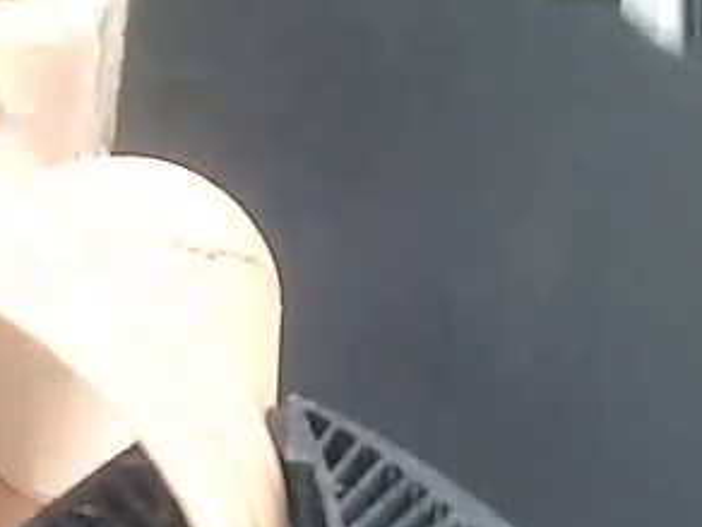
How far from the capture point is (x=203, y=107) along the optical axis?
0.391 metres

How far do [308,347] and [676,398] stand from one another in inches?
5.36

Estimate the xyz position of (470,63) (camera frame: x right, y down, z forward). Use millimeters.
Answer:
(47, -79, 430)

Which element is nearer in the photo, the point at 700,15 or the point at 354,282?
the point at 354,282

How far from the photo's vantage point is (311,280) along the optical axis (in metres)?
0.376

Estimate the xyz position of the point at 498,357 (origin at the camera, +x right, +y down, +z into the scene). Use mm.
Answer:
(52, 33, 384)

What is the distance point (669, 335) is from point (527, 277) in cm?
5.7

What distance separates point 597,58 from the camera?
447 mm

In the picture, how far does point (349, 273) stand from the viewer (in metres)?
0.381

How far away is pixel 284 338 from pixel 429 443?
6.0cm

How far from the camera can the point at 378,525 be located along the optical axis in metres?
0.107

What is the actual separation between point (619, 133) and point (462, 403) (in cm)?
13.5

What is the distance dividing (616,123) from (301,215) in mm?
139

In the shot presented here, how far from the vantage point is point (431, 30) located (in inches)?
16.96

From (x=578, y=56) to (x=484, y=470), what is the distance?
0.587 feet

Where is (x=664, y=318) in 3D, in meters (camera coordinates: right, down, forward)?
(0.116, 0.020, 0.408)

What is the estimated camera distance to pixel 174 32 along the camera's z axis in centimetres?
40.0

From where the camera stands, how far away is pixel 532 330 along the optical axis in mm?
391

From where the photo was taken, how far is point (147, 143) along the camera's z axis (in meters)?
0.380
